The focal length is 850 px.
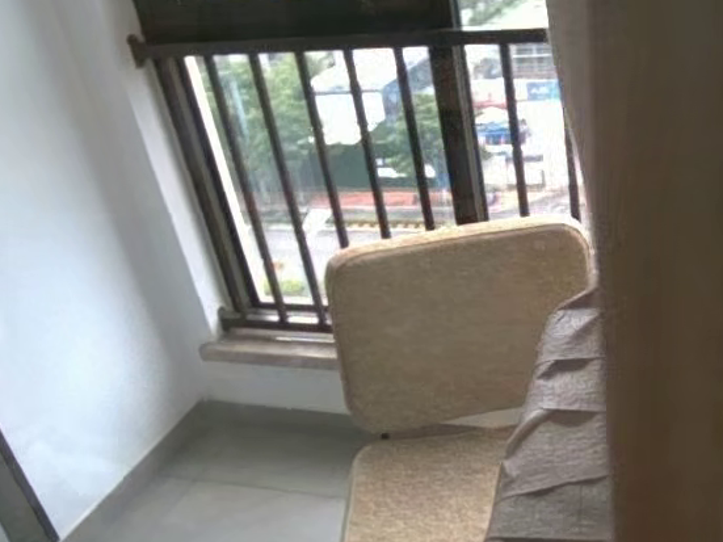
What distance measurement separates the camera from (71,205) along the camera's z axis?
7.297 ft

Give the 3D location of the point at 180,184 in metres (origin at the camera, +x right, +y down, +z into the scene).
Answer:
(-0.445, -0.210, 2.362)

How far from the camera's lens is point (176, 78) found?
2260 millimetres

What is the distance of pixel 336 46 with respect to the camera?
2.003 m

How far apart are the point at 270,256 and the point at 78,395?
579 mm

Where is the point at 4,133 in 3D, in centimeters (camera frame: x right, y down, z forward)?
(-74.4, -28.4, 206.8)

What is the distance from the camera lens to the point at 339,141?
2137 millimetres

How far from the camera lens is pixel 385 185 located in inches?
84.27

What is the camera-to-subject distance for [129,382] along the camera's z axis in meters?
2.364

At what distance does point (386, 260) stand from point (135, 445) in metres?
1.104

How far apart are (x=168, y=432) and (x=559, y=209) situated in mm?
1264

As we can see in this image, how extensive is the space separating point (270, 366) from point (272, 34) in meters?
0.882

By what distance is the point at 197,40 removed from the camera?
2.180m

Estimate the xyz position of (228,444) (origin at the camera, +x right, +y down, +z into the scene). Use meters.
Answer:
(-0.356, 0.489, 2.456)

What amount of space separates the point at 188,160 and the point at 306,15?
0.538 metres

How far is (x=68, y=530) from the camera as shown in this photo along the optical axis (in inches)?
85.80

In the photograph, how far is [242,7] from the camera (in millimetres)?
2091

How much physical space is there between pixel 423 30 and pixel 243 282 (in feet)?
2.982
